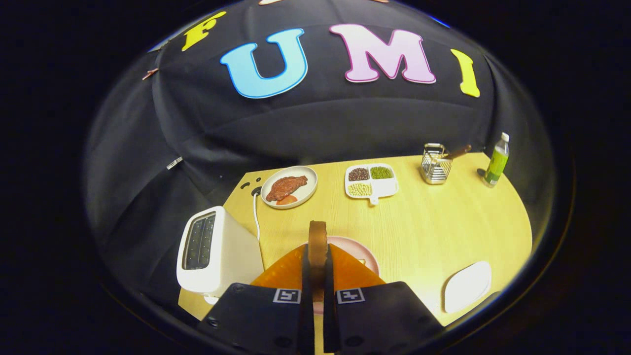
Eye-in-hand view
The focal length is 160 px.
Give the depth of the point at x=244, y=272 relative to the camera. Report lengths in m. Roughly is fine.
The camera is 0.22 m from the point at x=244, y=272.
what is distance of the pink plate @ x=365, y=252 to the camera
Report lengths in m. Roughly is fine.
The camera is 0.29 m from the pink plate @ x=365, y=252.
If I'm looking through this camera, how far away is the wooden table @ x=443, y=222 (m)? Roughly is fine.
0.29 m.
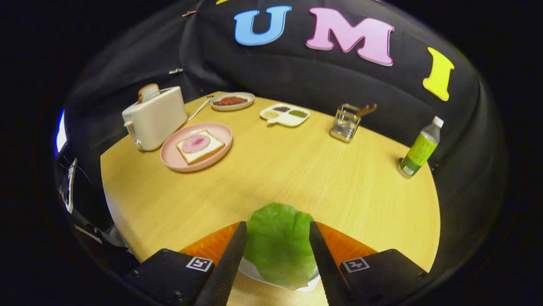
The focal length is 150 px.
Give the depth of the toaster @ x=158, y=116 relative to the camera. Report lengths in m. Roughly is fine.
The camera is 0.36 m from the toaster @ x=158, y=116.
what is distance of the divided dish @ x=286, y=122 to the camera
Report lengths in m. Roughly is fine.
The camera is 0.50 m from the divided dish @ x=286, y=122.
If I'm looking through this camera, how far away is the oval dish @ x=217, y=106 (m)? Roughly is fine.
0.59 m.
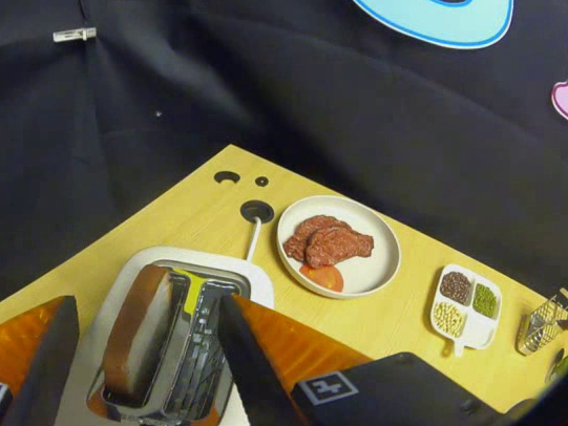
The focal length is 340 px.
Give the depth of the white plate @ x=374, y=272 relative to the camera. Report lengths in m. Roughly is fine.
The camera is 0.52 m from the white plate @ x=374, y=272.
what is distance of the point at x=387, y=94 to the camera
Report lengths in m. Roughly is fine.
The camera is 0.54 m from the point at x=387, y=94.
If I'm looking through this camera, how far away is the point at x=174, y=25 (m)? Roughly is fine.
0.60 m.
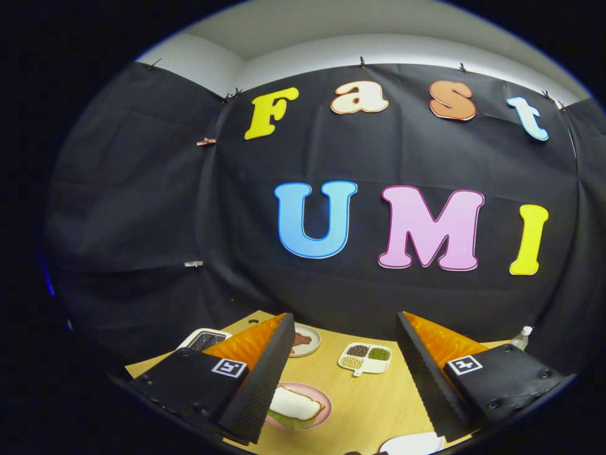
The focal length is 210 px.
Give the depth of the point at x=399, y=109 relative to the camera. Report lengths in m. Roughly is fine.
The camera is 0.60 m from the point at x=399, y=109.
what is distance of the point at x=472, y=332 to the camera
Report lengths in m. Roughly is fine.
The camera is 0.47 m from the point at x=472, y=332.
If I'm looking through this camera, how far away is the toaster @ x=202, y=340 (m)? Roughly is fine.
0.41 m.
